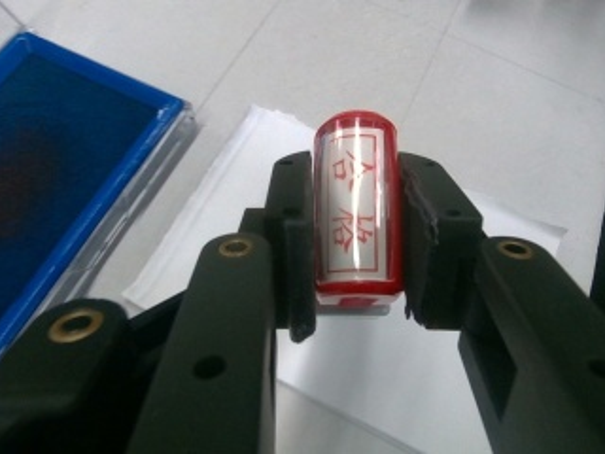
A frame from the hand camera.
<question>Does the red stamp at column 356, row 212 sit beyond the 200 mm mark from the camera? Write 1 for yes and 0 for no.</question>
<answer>0</answer>
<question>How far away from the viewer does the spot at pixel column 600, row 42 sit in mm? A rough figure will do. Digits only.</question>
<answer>235</answer>
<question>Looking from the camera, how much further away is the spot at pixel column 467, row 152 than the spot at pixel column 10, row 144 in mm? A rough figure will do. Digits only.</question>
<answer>27</answer>
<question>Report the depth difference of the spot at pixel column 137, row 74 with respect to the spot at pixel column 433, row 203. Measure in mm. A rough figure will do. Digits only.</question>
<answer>120</answer>
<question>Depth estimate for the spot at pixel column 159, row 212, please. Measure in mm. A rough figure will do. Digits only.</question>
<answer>180</answer>
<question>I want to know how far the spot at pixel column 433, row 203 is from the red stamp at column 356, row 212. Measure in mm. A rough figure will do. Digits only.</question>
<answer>19</answer>
